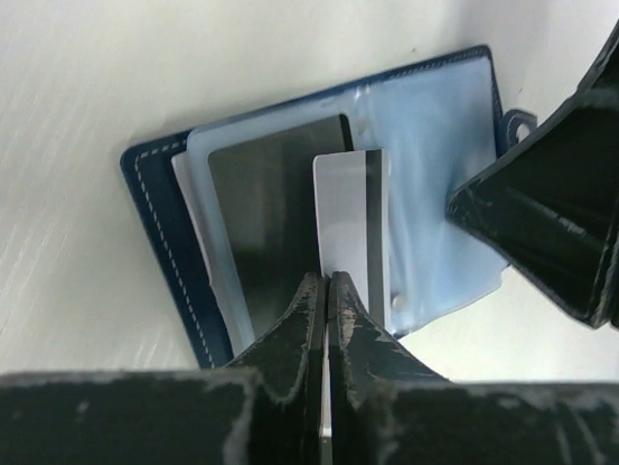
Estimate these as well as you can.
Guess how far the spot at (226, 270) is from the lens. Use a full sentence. The estimated depth of the spot at (226, 270) from the camera is 151 mm.
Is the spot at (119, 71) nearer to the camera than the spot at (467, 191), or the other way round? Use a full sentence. In the comparison between the spot at (467, 191) and the spot at (119, 71), the closer to the camera is the spot at (119, 71).
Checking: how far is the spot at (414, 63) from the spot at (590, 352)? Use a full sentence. As the crow flies, the spot at (414, 63) to the spot at (590, 352) is 214 mm.
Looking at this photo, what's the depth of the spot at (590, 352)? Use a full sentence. The camera sees the spot at (590, 352) at a depth of 285 mm.
